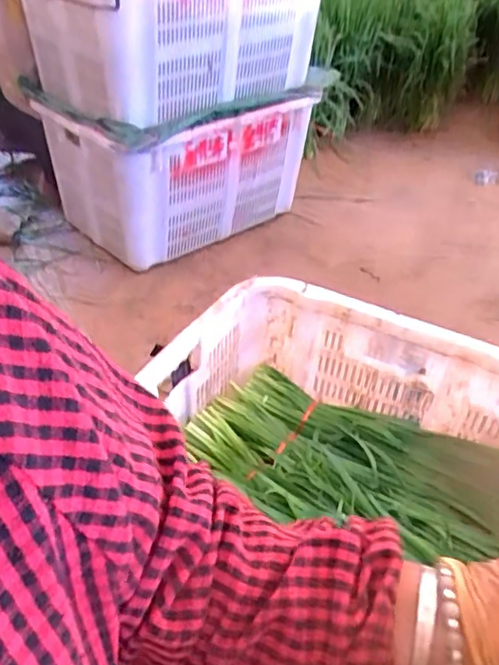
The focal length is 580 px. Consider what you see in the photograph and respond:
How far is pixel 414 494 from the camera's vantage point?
0.820 m

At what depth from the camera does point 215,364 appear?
2.841ft

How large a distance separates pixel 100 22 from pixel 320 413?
0.978 m

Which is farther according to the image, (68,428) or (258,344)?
(258,344)

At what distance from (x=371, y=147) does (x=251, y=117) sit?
100.1 cm

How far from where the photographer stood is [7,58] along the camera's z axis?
154.0 centimetres

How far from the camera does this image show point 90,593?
23.2 centimetres

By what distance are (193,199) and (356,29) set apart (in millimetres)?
1072

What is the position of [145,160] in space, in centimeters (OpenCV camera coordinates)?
(-25.0, -40.6, 138.8)

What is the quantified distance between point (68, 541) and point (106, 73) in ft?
4.348

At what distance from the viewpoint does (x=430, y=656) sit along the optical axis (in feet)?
0.964

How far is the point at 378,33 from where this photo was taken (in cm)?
228.9

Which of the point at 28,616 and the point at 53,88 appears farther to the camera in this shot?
the point at 53,88

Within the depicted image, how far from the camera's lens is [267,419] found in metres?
0.869

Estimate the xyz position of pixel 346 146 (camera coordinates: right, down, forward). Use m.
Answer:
(0.374, -0.728, 2.399)

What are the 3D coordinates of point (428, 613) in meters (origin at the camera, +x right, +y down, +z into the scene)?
(0.093, 0.148, 0.301)

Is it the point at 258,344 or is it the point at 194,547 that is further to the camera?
the point at 258,344

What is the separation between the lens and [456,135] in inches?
93.01

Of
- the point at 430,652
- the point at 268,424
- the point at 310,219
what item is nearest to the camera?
the point at 430,652

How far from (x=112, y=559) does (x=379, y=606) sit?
0.146 m

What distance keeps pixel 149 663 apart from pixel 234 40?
4.632ft

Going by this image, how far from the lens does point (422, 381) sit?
0.876 m

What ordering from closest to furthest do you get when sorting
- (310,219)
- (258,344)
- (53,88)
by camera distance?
(258,344), (53,88), (310,219)
